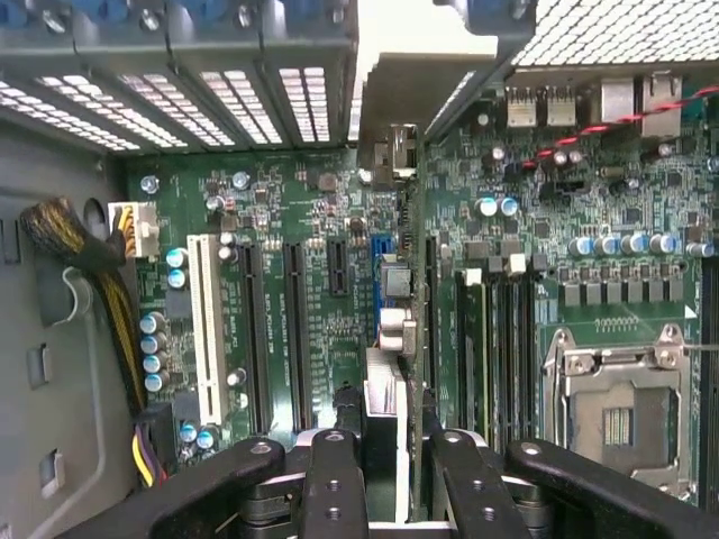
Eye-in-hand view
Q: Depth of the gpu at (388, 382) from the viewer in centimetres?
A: 12.9cm
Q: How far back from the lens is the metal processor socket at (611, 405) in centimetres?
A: 21.7cm
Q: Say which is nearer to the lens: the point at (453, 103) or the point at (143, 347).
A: The point at (453, 103)
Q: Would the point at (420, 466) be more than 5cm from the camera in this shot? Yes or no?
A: Yes
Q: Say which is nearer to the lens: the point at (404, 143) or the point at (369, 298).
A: The point at (404, 143)
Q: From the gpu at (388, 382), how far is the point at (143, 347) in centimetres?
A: 12.8cm
